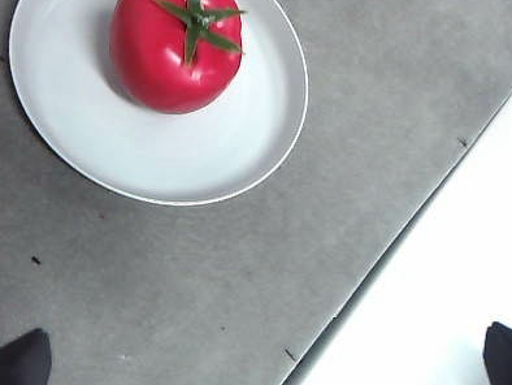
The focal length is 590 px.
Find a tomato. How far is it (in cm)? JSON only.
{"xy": [176, 39], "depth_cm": 32.1}
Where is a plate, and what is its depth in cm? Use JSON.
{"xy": [91, 108], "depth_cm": 35.8}
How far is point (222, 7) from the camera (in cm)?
33.3
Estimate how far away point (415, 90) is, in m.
0.46
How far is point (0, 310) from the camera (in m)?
0.31
